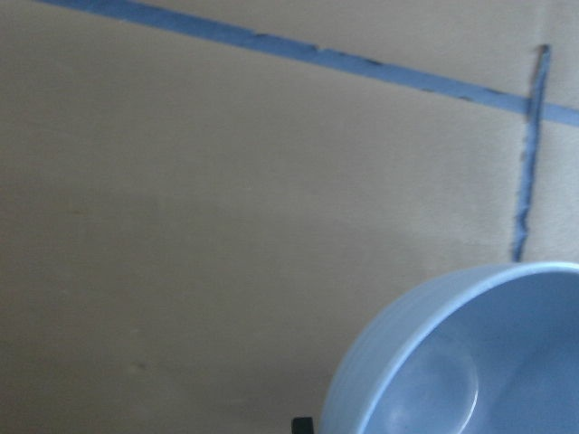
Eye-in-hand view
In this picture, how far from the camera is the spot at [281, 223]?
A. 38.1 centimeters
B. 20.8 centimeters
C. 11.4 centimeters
B.

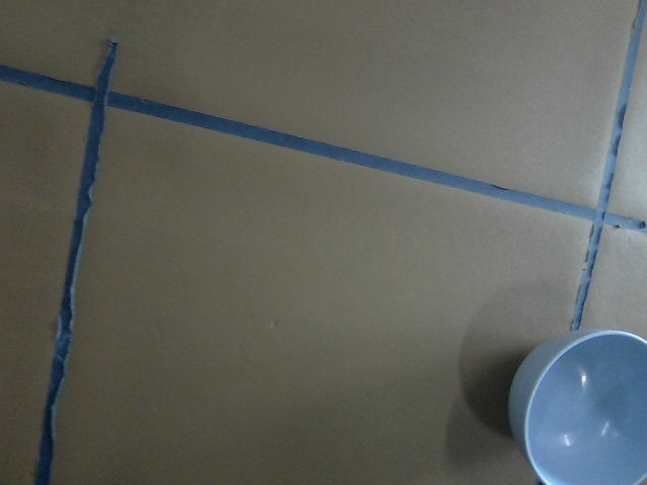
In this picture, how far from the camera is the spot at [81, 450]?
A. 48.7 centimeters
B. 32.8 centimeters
B.

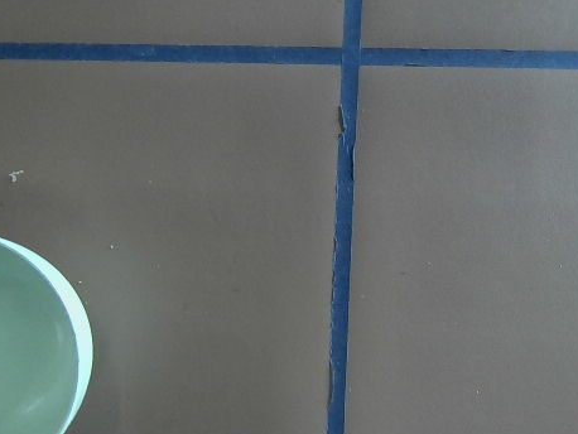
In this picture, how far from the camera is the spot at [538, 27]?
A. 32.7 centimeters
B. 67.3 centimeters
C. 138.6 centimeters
A.

